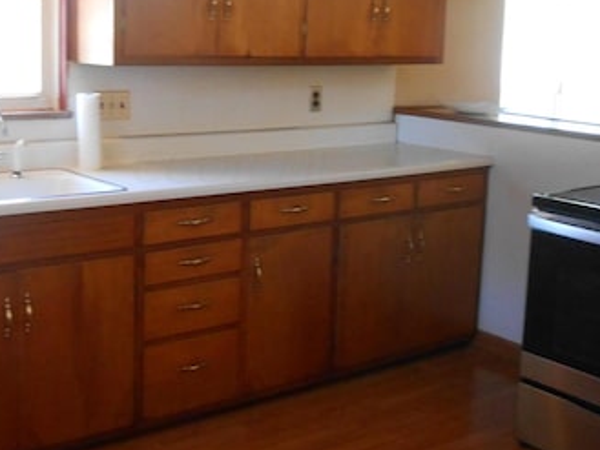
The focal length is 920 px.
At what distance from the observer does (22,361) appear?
270cm

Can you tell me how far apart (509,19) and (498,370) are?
199cm

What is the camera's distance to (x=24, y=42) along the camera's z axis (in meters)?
3.23

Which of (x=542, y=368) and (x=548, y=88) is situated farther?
(x=548, y=88)

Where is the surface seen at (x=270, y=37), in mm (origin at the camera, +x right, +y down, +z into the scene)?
(-110, -710, 3427)

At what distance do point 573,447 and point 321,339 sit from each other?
0.95m

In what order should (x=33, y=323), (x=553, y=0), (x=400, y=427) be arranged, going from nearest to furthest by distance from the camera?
(x=33, y=323), (x=400, y=427), (x=553, y=0)

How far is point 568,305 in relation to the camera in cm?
296

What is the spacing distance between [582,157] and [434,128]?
78 centimetres

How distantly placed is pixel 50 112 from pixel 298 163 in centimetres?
97

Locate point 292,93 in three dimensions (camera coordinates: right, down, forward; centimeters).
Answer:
(-3, -57, 393)

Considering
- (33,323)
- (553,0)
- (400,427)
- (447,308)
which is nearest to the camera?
(33,323)

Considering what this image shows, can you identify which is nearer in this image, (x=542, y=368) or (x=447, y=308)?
(x=542, y=368)

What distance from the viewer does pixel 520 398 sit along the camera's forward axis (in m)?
3.13

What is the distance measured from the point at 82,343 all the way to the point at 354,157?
4.81 feet

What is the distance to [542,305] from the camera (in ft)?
9.93

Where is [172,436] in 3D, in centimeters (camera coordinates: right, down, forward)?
(-43, 70, 309)

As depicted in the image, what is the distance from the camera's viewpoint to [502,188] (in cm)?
389

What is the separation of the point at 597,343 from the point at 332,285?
0.98 metres

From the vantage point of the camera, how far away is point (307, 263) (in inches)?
132

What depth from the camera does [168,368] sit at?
3.05 metres

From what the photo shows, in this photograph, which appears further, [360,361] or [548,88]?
[548,88]

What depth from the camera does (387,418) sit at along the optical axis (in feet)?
10.9
